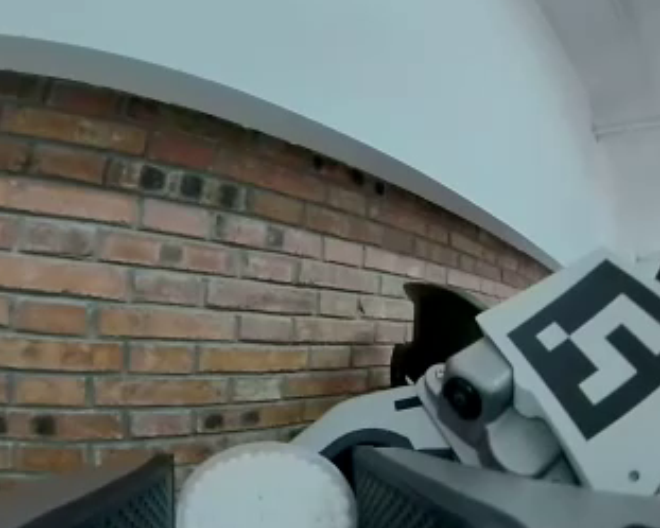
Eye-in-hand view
From the viewpoint of this photo, pixel [366, 408] is 14.7cm away.
Of pixel [313, 251] and pixel [370, 359], the camera is farther from pixel [370, 359].
Between pixel [279, 221] and pixel [204, 490], the distance is 55.6cm.
Looking at pixel [279, 221] and pixel [204, 490], what sits nearer the lens is pixel [204, 490].
Comparing pixel [361, 520] with pixel [162, 54], the nearer to the camera is pixel [361, 520].
